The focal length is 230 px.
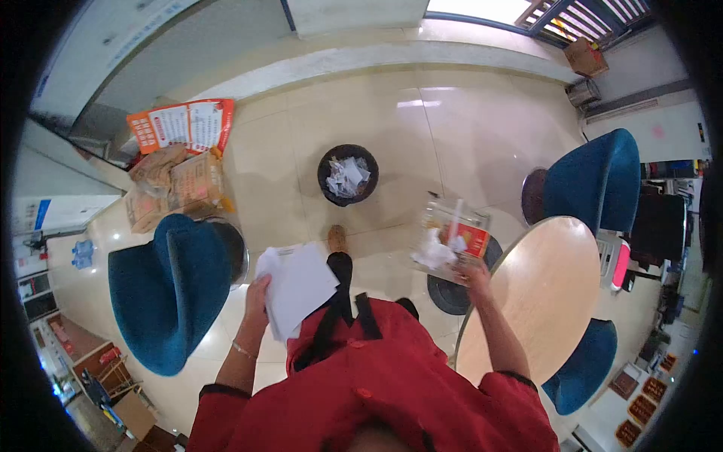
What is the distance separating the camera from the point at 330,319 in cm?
46.7

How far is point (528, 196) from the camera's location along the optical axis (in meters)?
1.237

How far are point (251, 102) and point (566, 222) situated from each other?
5.392 feet

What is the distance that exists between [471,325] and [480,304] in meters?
0.186

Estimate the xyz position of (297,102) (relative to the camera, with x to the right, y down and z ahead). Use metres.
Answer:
(-0.405, -0.705, 1.214)

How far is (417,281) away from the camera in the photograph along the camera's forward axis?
1376 mm

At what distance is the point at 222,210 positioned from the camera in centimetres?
114.1

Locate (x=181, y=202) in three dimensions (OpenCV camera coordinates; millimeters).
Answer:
(-1026, -102, 986)

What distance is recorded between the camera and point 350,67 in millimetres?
1103

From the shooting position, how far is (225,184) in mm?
1219

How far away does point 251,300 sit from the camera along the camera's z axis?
0.404m

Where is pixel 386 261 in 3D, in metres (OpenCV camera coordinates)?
(0.115, 0.227, 1.279)

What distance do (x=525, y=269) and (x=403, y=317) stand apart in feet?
1.358

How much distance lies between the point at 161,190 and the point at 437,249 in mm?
1530

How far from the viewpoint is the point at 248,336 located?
36.4 centimetres

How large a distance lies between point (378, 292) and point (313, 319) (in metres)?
0.867

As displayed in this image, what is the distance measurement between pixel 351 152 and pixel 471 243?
0.713 meters

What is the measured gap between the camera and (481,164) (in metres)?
1.247
